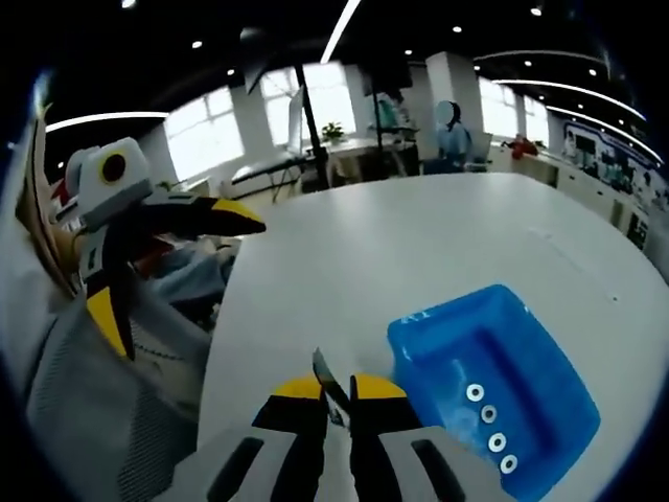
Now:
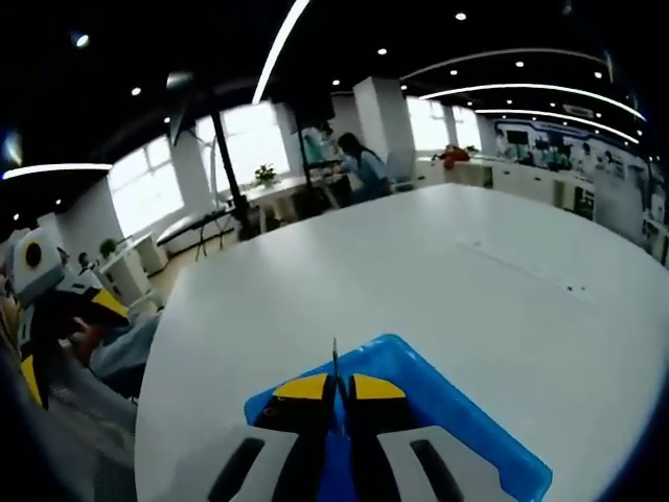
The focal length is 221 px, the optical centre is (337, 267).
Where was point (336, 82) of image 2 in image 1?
[408, 51]
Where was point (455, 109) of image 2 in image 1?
[526, 100]
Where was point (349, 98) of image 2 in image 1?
[422, 70]
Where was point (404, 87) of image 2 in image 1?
[477, 67]
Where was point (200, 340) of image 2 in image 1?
[289, 275]
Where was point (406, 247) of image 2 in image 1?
[487, 223]
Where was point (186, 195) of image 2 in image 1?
[247, 144]
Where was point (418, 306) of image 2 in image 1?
[500, 276]
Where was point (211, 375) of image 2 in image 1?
[306, 309]
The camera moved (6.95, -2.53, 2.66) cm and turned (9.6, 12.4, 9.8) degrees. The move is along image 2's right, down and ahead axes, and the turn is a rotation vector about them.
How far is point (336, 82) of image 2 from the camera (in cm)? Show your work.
Match in image 1: (408, 51)
Lens distortion: too large to triangulate
Estimated depth: about 307.5 cm
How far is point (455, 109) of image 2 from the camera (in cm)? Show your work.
Match in image 1: (526, 100)
Lens distortion: too large to triangulate
Estimated depth: about 426.8 cm
